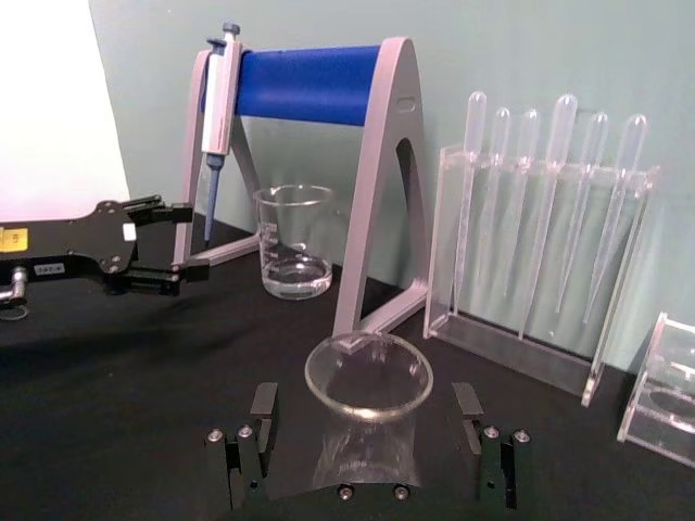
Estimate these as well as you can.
the depth at the pipette at (x=218, y=109)?

roughly 45.2 centimeters

the depth at the point at (x=70, y=195)?

roughly 89.6 centimeters

the depth at the point at (x=555, y=443)?

roughly 30.3 centimeters

